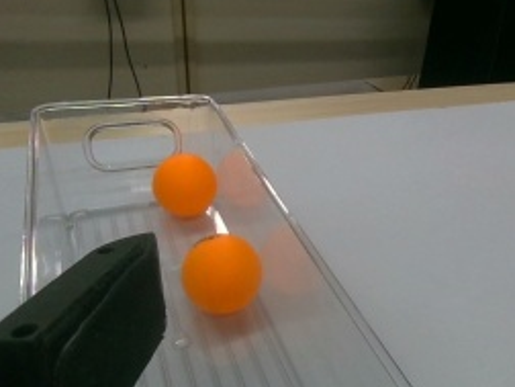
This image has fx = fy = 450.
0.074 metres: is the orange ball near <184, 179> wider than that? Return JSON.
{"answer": false}
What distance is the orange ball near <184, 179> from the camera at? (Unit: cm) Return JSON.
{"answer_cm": 26.7}
